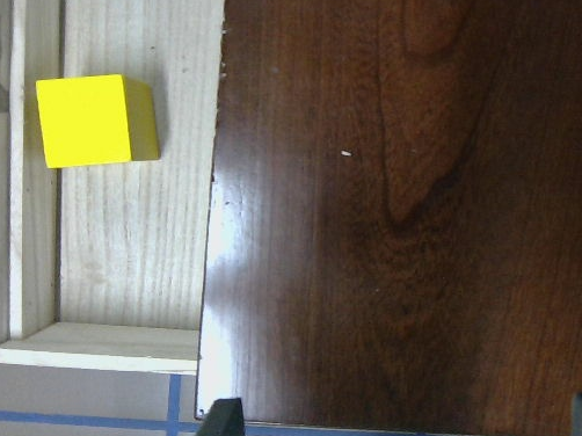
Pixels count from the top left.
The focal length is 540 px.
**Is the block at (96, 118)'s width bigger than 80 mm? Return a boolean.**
false

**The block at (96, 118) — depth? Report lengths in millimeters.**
The distance between the lens and the block at (96, 118) is 302 mm.

